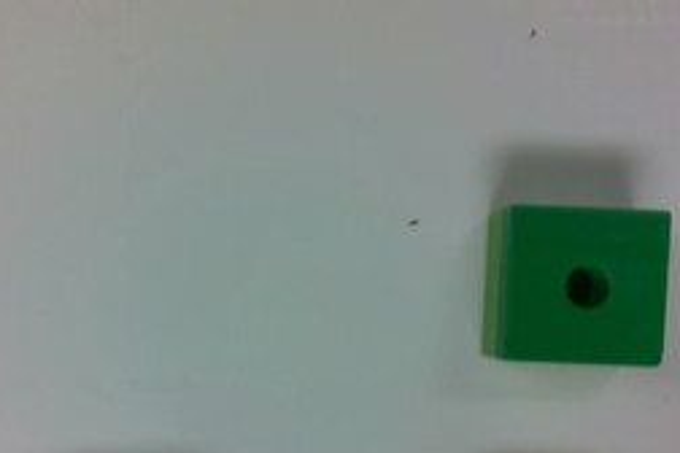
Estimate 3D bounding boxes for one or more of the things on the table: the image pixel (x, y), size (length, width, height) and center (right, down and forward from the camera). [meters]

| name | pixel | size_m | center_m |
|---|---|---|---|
| green cube | [562, 284] | [0.063, 0.058, 0.028] | [0.089, 0.024, 0.337] |

